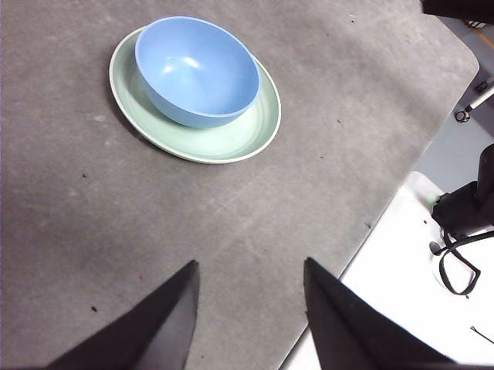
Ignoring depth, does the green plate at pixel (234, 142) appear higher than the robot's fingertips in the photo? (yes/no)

yes

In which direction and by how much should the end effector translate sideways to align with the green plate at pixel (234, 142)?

left by 2.3 cm

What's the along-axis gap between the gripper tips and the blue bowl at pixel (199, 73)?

35.4 cm

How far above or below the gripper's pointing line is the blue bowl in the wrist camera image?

up by 4.9 cm

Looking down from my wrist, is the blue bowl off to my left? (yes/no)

yes

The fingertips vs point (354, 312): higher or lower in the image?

higher

